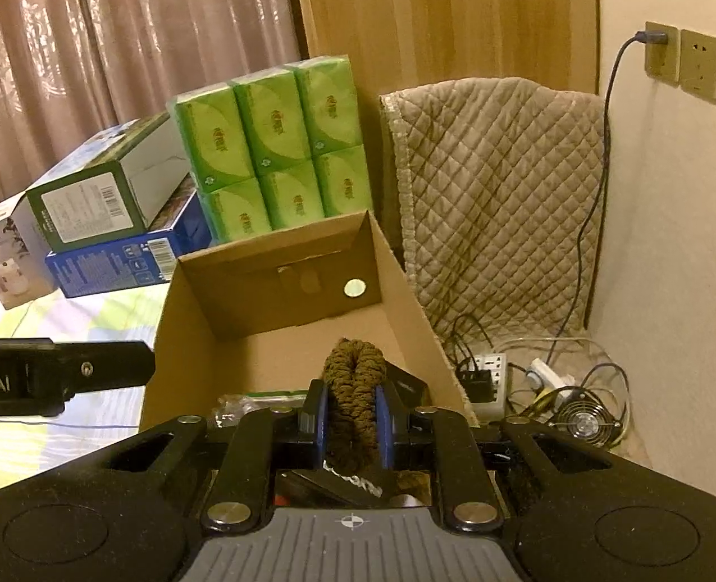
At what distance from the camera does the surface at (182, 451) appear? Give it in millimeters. About 73 mm.
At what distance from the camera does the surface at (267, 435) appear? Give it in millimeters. About 83 mm.
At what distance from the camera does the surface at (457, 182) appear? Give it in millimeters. About 669 mm.
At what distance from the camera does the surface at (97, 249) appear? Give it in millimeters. About 571 mm.
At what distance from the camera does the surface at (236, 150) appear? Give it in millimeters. About 526 mm.
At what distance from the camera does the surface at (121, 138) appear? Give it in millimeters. About 580 mm.
